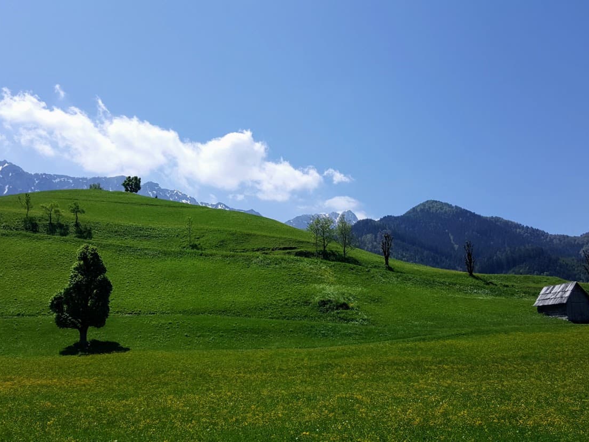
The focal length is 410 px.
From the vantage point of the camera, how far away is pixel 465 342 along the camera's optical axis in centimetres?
4949

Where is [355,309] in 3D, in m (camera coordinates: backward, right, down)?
(-72.75, 10.89, 15.79)

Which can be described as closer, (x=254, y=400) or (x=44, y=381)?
(x=254, y=400)

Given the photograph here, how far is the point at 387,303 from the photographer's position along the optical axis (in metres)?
77.9

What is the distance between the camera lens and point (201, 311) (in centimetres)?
7024

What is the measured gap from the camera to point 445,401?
27.1 metres

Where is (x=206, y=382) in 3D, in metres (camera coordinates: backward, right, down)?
(-36.23, -7.44, 13.82)

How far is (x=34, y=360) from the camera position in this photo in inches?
1887

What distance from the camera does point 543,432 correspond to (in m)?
20.9

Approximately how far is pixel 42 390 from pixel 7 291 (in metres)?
47.6

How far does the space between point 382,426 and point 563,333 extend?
4216cm

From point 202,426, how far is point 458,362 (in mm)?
25803

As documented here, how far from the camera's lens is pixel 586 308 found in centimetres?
7015

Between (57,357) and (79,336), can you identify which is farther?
(79,336)

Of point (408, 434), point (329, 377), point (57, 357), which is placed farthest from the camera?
point (57, 357)

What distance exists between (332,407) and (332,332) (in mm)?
34882

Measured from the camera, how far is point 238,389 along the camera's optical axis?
1313 inches

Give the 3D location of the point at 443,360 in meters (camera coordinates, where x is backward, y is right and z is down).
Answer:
(-40.28, 14.95, 14.02)

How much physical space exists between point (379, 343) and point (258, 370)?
19.1 m

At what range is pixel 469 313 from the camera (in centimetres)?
7264

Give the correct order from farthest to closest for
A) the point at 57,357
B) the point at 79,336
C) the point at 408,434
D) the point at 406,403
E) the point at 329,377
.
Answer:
the point at 79,336, the point at 57,357, the point at 329,377, the point at 406,403, the point at 408,434

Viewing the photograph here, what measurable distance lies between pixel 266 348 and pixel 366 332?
16.1 metres
